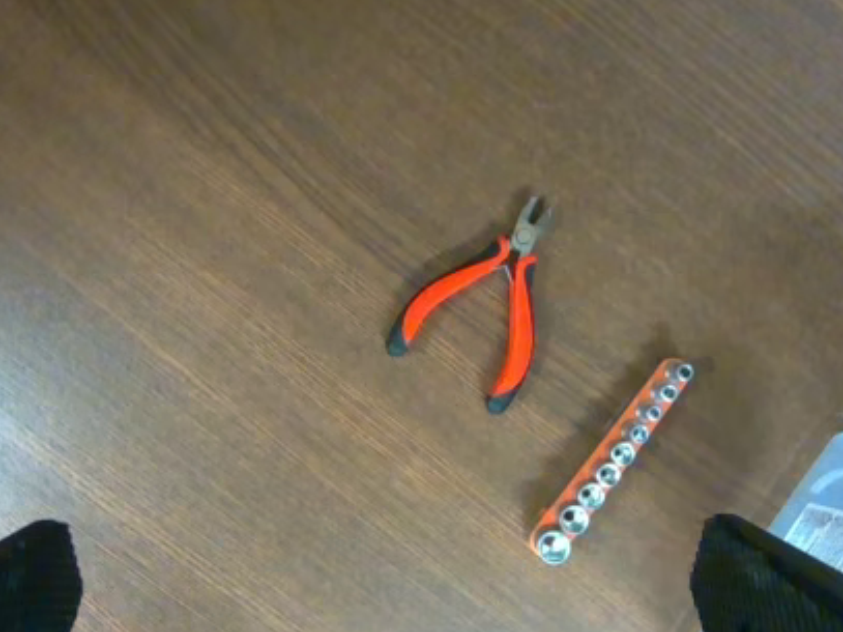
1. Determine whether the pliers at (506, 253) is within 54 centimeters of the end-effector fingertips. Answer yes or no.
yes
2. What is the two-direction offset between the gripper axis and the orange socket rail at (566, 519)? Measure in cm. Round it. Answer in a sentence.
Move the gripper 9 centimeters right and 16 centimeters down.
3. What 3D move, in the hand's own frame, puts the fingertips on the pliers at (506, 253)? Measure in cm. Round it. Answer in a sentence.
The fingertips will meet the pliers at (506, 253) after a gripper-frame move of 6 centimeters right, 5 centimeters down and 25 centimeters forward.
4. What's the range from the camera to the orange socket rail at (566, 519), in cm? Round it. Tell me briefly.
Looks like 33 centimeters.
